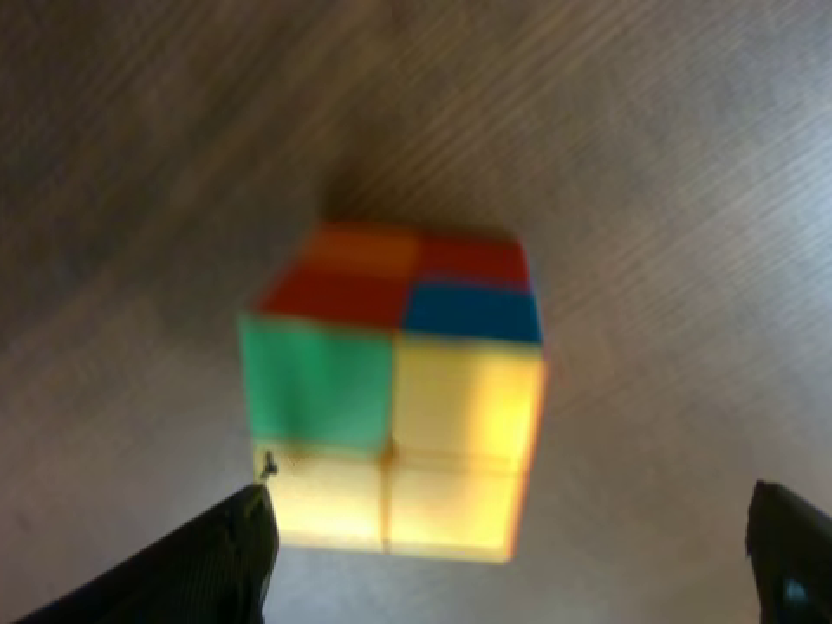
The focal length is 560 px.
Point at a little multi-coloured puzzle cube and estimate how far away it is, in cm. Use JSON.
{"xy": [392, 330], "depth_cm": 9.4}
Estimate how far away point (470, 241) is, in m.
0.136
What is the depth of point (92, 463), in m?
0.167
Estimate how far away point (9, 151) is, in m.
0.127
